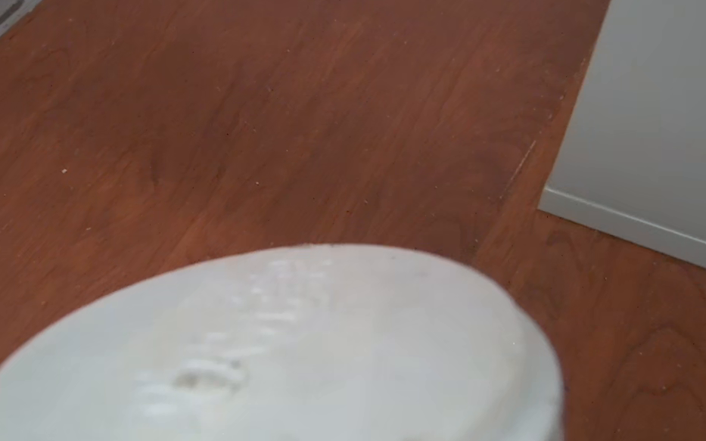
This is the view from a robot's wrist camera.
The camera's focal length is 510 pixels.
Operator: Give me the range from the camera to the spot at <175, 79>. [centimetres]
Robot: Approximately 44.6 cm.
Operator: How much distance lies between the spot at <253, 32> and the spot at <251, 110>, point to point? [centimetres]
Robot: Approximately 9.2 cm.
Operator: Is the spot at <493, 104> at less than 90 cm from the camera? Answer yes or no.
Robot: Yes.
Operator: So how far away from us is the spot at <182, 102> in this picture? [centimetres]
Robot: Approximately 42.9 cm.
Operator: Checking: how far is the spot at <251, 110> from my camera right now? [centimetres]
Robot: Approximately 41.5 cm.
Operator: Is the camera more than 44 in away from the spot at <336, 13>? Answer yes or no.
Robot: No.
